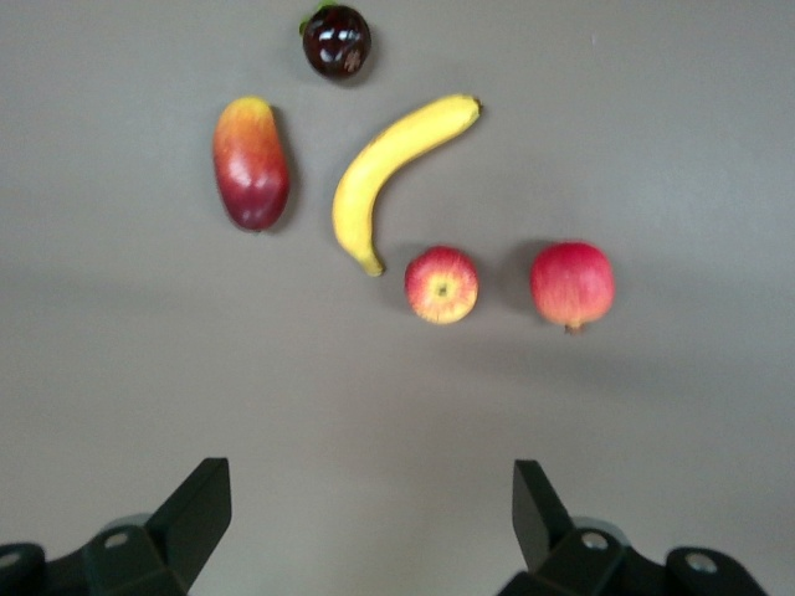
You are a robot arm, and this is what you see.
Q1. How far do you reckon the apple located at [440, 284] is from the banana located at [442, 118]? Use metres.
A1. Approx. 0.149 m

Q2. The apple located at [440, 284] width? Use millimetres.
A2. Approx. 65 mm

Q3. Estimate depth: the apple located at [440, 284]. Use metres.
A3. Approx. 0.436 m

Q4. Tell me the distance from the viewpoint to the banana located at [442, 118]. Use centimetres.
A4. Approx. 43.0 cm

